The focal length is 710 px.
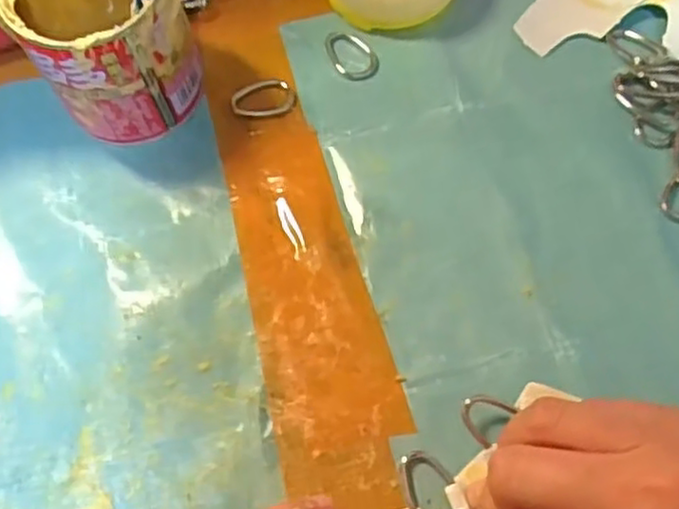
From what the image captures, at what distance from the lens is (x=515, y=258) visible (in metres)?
0.294

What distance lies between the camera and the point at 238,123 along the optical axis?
322 mm

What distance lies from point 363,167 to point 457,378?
3.98 inches

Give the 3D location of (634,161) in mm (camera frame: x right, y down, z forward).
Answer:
(130, -41, 311)

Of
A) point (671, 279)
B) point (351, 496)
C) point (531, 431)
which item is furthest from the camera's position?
point (671, 279)

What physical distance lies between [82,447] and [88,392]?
2.1cm

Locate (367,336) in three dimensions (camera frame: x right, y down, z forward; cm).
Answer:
(1.1, 3.3, 28.5)

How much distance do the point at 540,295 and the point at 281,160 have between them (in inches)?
4.97

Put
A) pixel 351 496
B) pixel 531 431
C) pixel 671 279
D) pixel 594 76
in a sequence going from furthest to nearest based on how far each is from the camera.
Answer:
pixel 594 76
pixel 671 279
pixel 351 496
pixel 531 431

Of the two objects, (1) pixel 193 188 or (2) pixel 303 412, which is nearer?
(2) pixel 303 412

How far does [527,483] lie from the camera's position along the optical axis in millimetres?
211

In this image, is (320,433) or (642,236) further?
(642,236)

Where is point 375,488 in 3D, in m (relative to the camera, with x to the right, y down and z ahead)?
(0.014, 0.088, 0.264)

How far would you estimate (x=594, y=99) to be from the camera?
32.5 centimetres

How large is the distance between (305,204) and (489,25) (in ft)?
0.421

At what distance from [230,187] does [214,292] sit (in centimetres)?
4.9

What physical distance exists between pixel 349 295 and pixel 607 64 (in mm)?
165

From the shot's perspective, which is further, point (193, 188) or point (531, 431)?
point (193, 188)

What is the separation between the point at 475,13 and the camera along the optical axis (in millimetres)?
342

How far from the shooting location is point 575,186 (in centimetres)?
30.8

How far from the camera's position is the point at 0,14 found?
0.852ft

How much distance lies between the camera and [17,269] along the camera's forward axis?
29.7cm

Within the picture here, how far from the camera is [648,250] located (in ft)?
0.977
